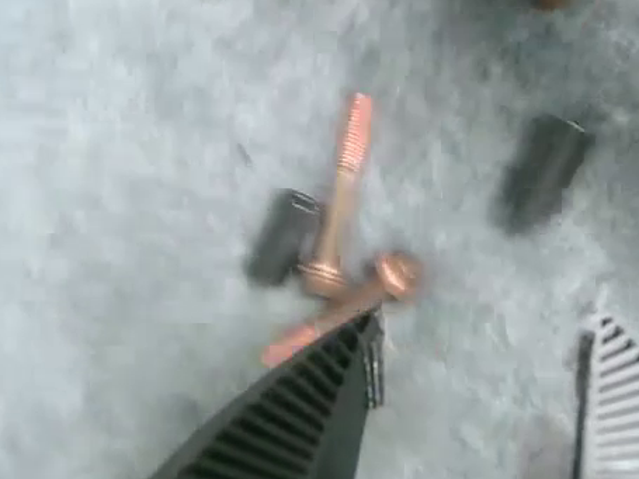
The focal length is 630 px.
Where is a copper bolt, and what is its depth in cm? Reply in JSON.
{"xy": [325, 278], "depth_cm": 24.3}
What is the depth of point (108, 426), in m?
0.276
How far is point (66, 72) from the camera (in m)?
0.272
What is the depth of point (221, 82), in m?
0.250
